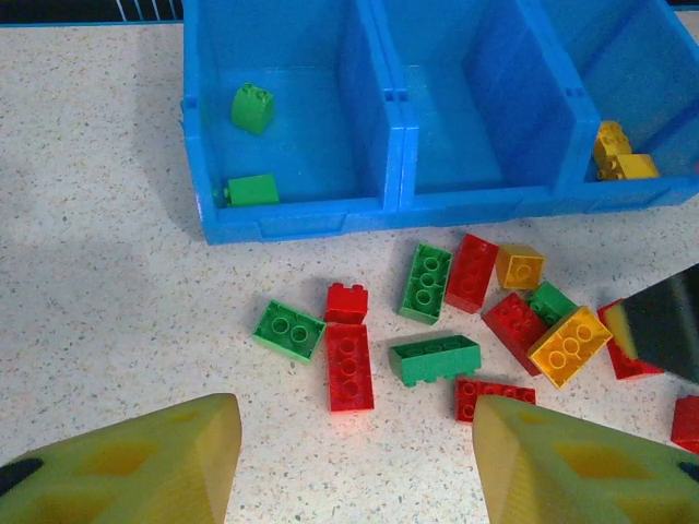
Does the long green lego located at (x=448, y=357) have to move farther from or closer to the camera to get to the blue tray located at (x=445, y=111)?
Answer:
farther
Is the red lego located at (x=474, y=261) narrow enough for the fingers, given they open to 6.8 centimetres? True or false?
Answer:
true
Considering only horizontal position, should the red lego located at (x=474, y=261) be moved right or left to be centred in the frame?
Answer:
left
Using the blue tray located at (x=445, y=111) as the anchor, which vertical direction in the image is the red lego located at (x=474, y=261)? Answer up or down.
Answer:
down
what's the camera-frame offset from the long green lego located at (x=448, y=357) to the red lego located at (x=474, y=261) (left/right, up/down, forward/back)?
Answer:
right by 3.4 centimetres; up by 7.2 centimetres; forward by 5.0 centimetres
